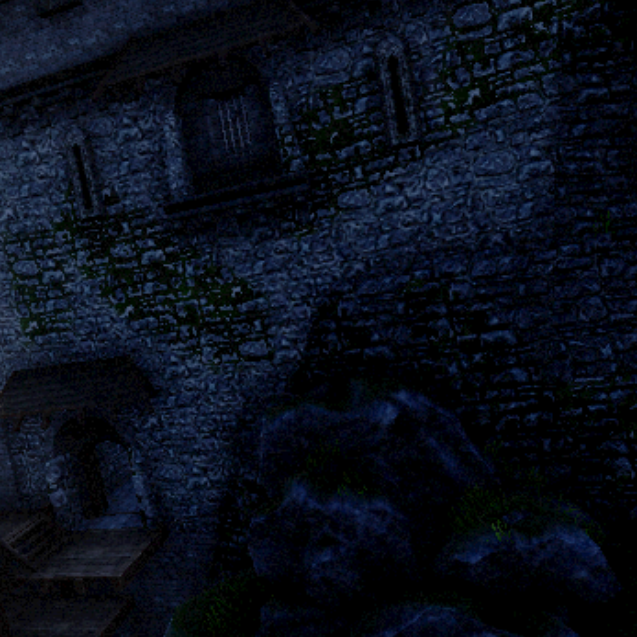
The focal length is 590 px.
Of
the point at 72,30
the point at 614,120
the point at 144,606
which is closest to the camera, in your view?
the point at 614,120

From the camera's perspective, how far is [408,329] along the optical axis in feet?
51.2

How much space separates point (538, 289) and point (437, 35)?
265 inches

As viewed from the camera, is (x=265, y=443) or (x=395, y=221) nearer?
(x=265, y=443)

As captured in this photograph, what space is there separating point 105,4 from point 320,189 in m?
7.95

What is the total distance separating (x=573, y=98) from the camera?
1466 centimetres

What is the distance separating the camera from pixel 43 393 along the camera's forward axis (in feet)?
58.3

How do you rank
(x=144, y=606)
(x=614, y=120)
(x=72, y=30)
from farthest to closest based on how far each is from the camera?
(x=144, y=606) > (x=72, y=30) > (x=614, y=120)

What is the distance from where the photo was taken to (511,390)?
1499cm

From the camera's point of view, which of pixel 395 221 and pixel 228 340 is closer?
pixel 395 221

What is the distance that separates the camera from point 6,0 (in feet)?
53.7

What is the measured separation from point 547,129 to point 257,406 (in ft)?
34.0

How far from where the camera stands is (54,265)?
17.7 m

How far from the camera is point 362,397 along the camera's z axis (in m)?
14.2

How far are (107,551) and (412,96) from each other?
15267 mm

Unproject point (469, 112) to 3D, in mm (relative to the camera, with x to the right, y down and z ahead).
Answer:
(3633, -5092, 15138)

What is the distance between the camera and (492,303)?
15130mm

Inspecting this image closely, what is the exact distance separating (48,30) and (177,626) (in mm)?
16727

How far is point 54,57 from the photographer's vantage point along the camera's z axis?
53.8 feet

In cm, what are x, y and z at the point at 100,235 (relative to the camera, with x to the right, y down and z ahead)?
(-669, -252, 1728)

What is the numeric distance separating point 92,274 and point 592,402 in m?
14.1

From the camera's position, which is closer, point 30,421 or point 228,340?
point 228,340

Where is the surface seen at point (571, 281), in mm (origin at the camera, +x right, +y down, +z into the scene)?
(5978, -876, 14867)
